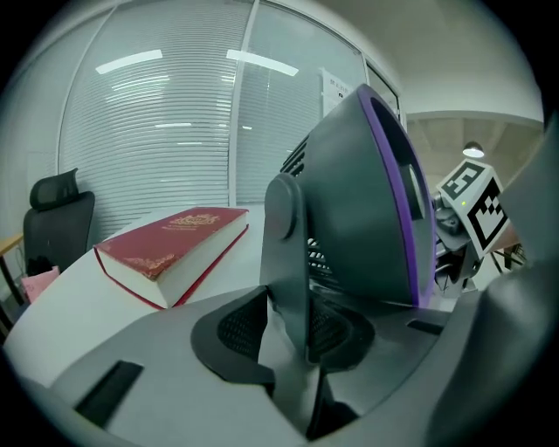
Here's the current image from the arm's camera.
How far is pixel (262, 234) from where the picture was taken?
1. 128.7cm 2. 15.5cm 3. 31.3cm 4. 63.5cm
3.
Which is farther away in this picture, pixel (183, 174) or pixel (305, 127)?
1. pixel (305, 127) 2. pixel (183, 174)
1.
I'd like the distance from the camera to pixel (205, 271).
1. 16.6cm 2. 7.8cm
1.
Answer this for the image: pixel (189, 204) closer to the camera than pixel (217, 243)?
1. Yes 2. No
2.
